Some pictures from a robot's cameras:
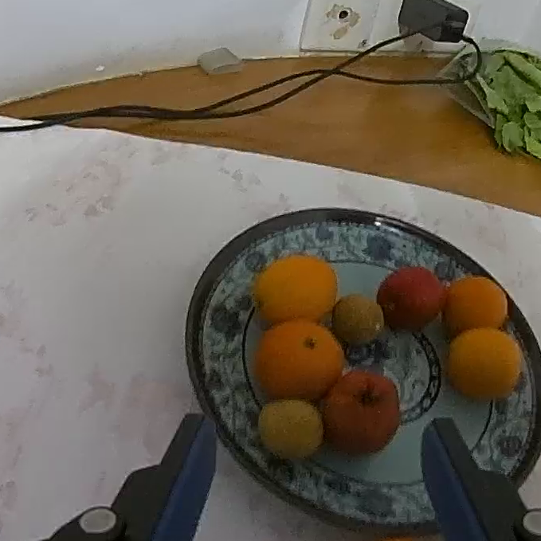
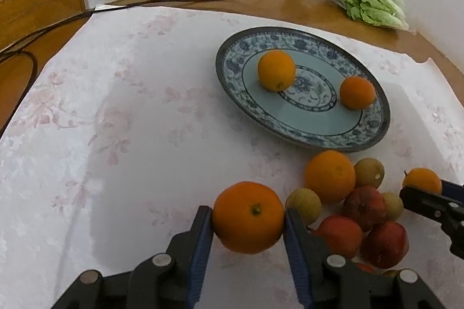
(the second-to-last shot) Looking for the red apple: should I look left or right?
right

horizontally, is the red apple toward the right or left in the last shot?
right

